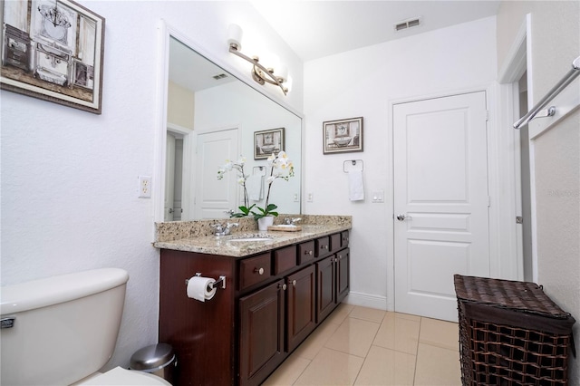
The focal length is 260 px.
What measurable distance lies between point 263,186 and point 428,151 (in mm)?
1575

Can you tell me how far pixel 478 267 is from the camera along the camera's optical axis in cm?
228

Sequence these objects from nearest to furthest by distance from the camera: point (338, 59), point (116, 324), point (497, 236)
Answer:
1. point (116, 324)
2. point (497, 236)
3. point (338, 59)

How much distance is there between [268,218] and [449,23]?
241cm

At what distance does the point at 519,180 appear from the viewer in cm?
215

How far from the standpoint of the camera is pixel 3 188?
91 centimetres

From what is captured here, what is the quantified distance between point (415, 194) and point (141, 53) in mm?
2378

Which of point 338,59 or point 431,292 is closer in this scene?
point 431,292

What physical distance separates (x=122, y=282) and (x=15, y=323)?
311 mm

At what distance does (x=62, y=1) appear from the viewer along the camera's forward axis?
1.06 metres

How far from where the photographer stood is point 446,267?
7.79 ft

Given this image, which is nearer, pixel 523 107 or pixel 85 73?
pixel 85 73

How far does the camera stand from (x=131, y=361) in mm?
1179

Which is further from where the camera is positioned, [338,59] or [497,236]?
[338,59]

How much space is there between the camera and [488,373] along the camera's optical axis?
104cm

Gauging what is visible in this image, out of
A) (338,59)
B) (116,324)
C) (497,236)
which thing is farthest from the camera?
(338,59)

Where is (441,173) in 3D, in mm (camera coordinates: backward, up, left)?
(-2416, 178, -1386)

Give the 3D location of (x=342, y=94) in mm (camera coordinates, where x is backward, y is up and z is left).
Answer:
(-2877, 1069, -567)

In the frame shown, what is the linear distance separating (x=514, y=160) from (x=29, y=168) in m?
3.04

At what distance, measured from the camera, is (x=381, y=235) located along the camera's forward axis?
2.62 metres

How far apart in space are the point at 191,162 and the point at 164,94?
0.43 m

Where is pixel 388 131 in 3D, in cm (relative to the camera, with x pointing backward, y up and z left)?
(-263, 61, -98)

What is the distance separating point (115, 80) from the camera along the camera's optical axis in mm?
1248
